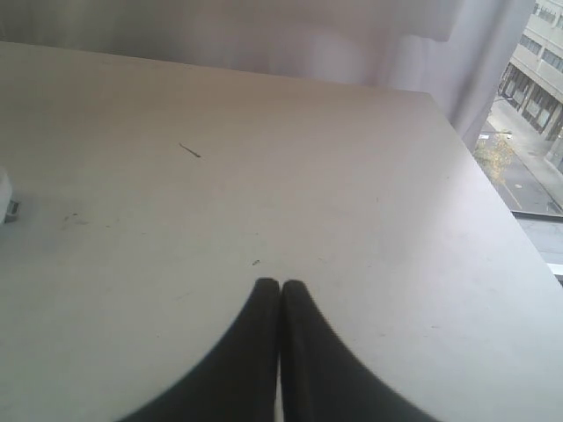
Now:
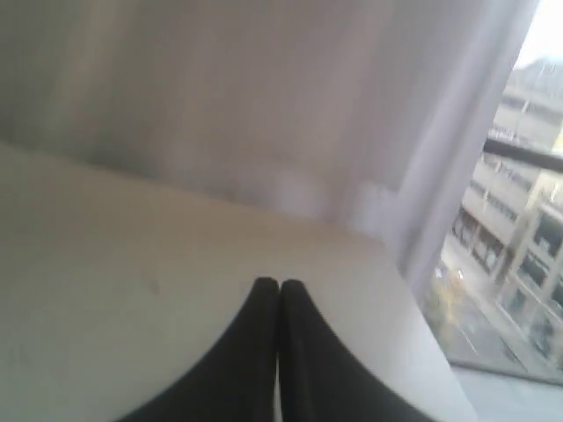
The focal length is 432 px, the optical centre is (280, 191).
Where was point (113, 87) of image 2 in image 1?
out of view
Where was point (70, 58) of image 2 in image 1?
out of view
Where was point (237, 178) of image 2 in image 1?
[266, 46]
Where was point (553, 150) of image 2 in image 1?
out of view
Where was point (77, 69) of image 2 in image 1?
out of view
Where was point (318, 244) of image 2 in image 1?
[360, 109]
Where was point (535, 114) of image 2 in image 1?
out of view
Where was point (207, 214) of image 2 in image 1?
[239, 90]
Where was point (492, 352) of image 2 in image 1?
[538, 207]
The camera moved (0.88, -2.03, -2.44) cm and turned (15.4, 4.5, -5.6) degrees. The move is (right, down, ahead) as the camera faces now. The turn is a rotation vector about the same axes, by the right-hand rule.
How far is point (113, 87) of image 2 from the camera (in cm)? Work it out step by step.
Same point in image 1: out of view, so can't triangulate
Estimated depth ≈ 68.4 cm
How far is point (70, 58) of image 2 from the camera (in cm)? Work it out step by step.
Same point in image 1: out of view, so can't triangulate
Estimated depth ≈ 66.8 cm
